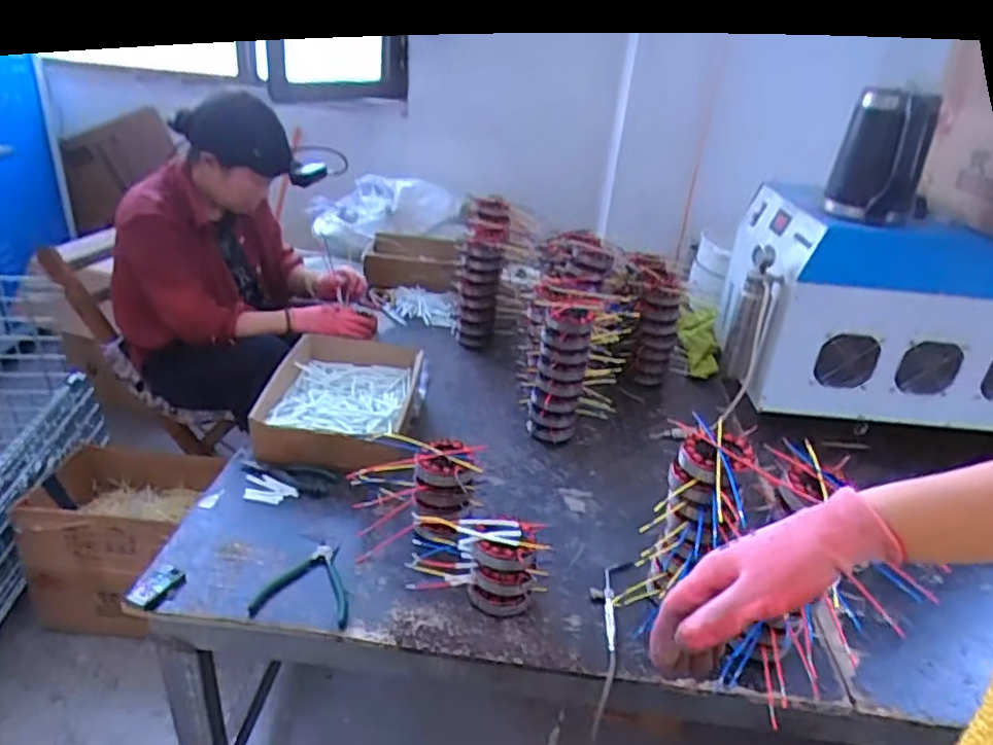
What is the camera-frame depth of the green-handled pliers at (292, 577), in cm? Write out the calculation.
Edge pixels: (247, 606), (349, 606)
True size across the line of sight ≈ 13.6 cm
Size in the image = 349 - 247 = 102 px
Focal length ≈ 660 px
Depth = focal length × true size / size in the image = 660 × 13.6 / 102 = 88.0 cm
